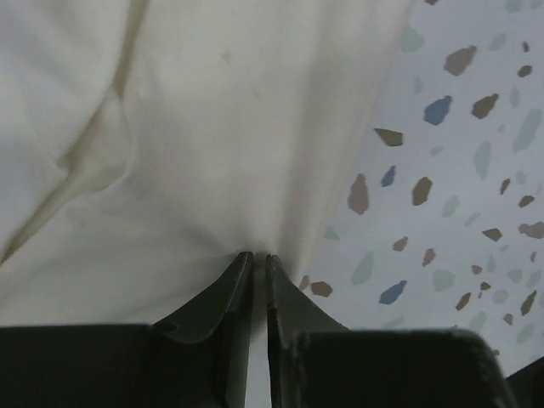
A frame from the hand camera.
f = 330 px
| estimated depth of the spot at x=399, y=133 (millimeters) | 163 |
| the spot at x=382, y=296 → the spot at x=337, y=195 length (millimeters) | 71 |
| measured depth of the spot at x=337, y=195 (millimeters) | 160 |
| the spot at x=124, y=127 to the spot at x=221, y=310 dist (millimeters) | 74 |
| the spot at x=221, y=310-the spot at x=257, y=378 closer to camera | spot at x=221, y=310 |
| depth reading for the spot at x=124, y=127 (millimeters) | 116 |
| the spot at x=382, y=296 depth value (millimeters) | 189 |
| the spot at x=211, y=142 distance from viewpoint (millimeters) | 128 |
